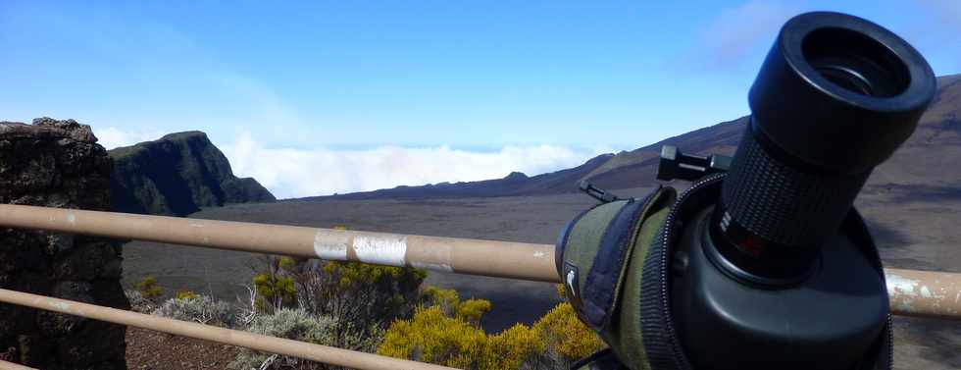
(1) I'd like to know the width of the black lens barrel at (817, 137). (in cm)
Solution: 4.4 cm.
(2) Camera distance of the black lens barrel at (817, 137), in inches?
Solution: 9.6 in.
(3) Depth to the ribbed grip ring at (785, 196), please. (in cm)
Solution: 26.6 cm.
